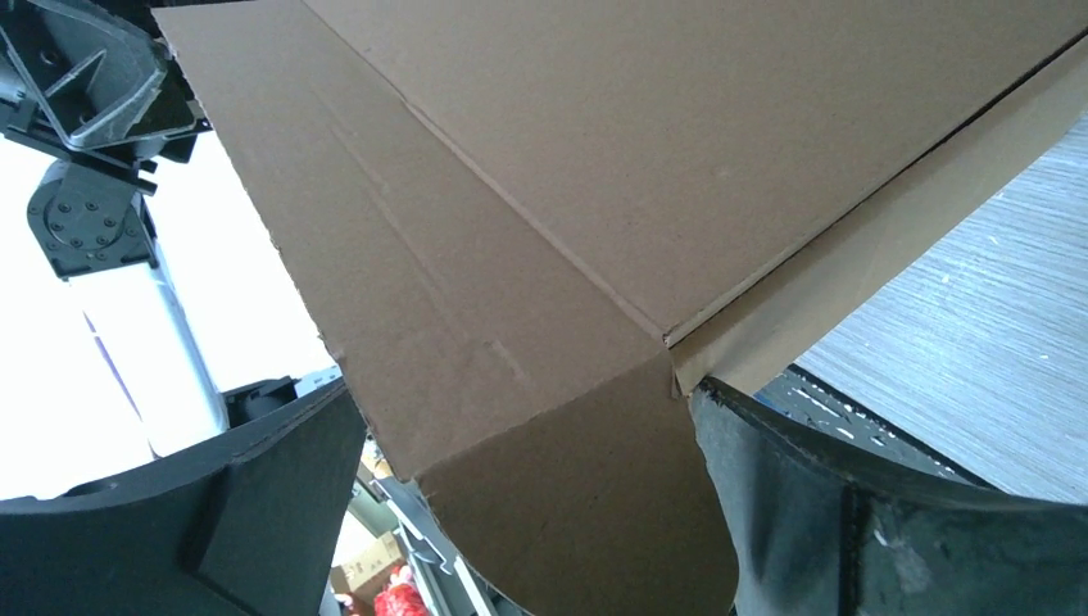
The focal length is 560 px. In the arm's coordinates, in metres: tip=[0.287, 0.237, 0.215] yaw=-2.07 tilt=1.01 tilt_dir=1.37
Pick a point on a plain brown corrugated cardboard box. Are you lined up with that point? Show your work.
Plain brown corrugated cardboard box: pixel (538, 170)
Where the gripper would land if it went straight down: (1001, 83)
Gap right in the image ≈ -0.035 m
Gap up in the image ≈ 0.033 m, ignoring height (the point only appears below the landing spot because of the viewpoint)
Image right, in the arm's axes = (cos(yaw), sin(yaw)) = (cos(-2.07), sin(-2.07)) = (-0.479, -0.878)
Image up, in the arm's axes = (-sin(yaw), cos(yaw)) = (0.878, -0.479)
Move = gap right × image right + gap up × image up = -0.035 × (-0.479, -0.878) + 0.033 × (0.878, -0.479) = (0.046, 0.015) m
Target = tip + move = (0.287, 0.237) + (0.046, 0.015) = (0.333, 0.252) m
Distance to move = √(0.046² + 0.015²) = 0.048 m
Lined up (within 0.02 m)? 0.048 ≥ 0.02, so no
